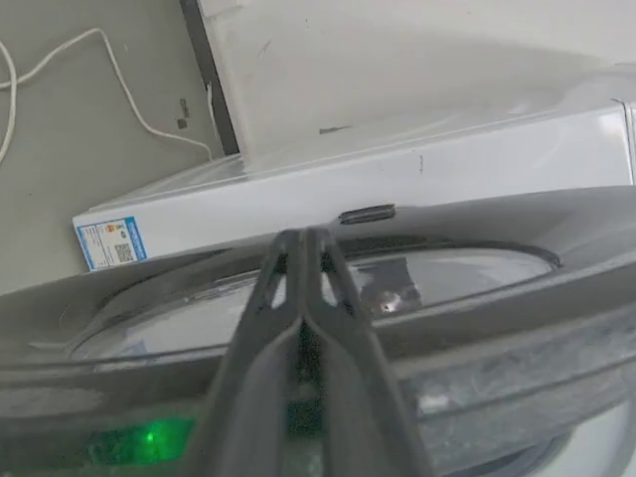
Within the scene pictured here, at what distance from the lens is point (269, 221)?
0.611 metres

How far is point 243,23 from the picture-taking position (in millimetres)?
1155

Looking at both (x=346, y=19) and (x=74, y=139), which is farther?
(x=346, y=19)

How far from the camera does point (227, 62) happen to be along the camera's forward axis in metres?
1.197

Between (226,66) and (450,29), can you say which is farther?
(226,66)

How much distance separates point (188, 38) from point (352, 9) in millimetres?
388

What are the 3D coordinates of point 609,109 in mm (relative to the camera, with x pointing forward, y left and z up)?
(477, -291, 128)

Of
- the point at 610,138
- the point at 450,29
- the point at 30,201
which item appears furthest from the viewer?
the point at 450,29

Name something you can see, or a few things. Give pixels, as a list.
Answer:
- door (571, 245)

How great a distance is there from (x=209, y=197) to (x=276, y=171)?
0.315ft

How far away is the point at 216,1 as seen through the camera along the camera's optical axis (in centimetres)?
114.1

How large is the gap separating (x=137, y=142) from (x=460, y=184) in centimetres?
63.6

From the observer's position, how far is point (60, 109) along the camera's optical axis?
0.753m

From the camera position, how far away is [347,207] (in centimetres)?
57.4

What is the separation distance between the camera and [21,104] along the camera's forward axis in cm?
68.8

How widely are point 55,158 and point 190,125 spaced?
387mm

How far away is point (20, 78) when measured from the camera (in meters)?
0.692

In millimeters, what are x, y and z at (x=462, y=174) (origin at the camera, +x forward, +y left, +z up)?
(526, -156, 69)
